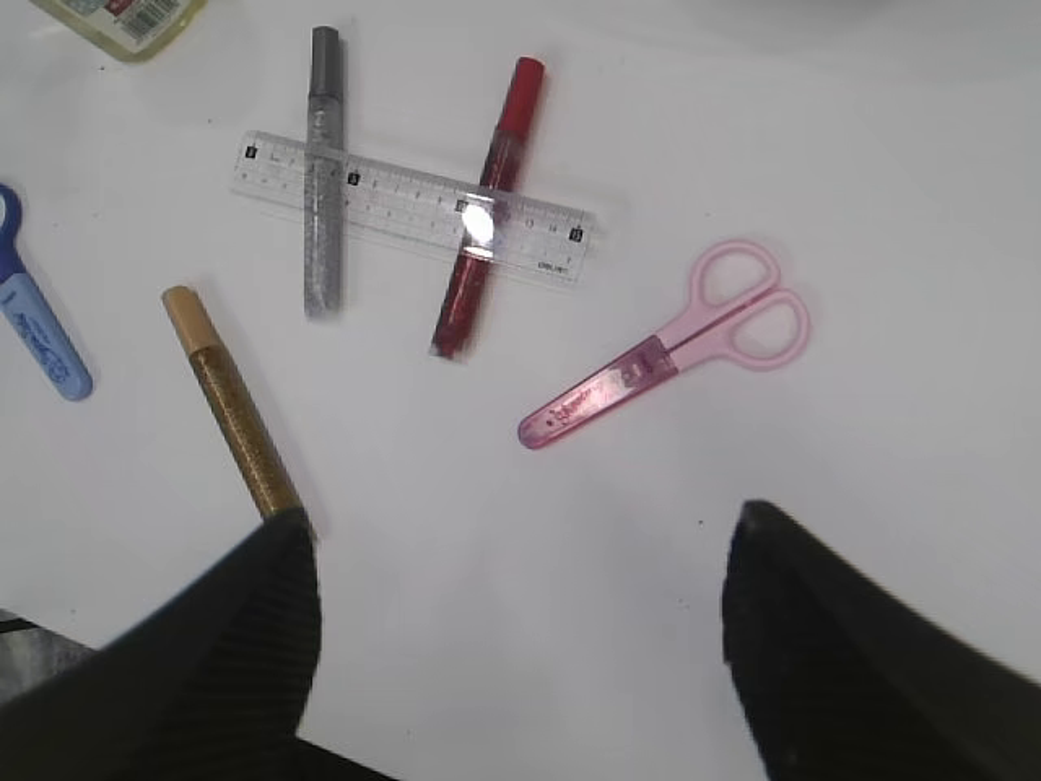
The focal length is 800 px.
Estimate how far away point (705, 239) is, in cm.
32.3
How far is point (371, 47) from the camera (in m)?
0.363
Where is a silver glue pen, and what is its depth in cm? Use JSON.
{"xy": [322, 179], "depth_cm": 34.4}
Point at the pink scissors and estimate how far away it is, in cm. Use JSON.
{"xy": [703, 334], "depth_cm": 31.7}
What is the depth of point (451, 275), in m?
0.333
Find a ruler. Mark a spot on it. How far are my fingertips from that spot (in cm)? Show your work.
Where the fingertips would meet: at (516, 528), depth ~ 12.1 cm
Ruler: at (537, 239), depth ~ 32.3 cm
Forward = object depth - fingertip depth = 32.3 - 12.1 = 20.2 cm
Right of the fingertips ~ 0.7 cm
Down from the fingertips ~ -7.4 cm
Total distance = sqrt(forward**2 + right**2 + down**2) = sqrt(20.2**2 + 0.7**2 + (-7.4)**2) = 21.5 cm
